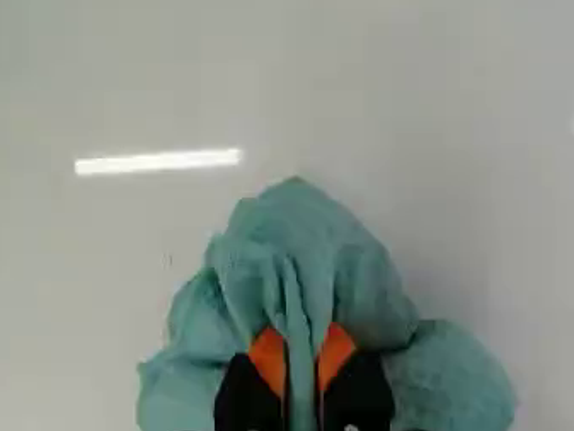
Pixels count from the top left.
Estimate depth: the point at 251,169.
0.30 meters
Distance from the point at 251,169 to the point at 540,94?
0.19 meters
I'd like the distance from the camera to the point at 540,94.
0.26 meters
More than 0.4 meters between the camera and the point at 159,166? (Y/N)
N
